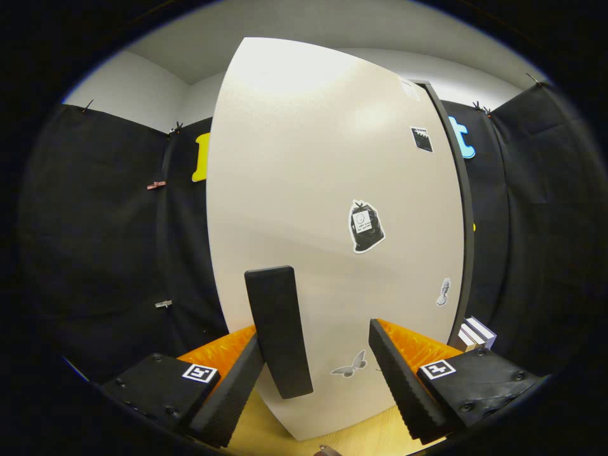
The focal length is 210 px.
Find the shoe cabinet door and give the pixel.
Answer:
(315, 208)

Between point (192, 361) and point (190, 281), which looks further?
point (190, 281)

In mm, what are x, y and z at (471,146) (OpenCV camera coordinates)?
(737, -437, 634)

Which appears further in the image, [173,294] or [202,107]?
[202,107]

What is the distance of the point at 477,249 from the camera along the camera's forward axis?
2.139 ft

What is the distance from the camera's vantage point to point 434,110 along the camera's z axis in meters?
0.23

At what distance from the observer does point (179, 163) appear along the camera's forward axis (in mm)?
859

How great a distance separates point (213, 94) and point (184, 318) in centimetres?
140.4

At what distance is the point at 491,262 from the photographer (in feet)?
2.07

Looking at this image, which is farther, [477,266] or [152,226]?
[152,226]

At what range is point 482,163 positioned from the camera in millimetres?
625

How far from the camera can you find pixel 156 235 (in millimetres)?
806

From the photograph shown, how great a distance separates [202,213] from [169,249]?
26.1cm

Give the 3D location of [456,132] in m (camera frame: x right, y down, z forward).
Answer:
(0.672, -0.510, 0.649)

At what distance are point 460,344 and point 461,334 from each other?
4.0cm

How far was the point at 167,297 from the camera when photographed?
773 mm

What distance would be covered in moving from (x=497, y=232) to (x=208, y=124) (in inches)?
58.64

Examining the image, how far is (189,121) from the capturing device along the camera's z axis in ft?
2.98
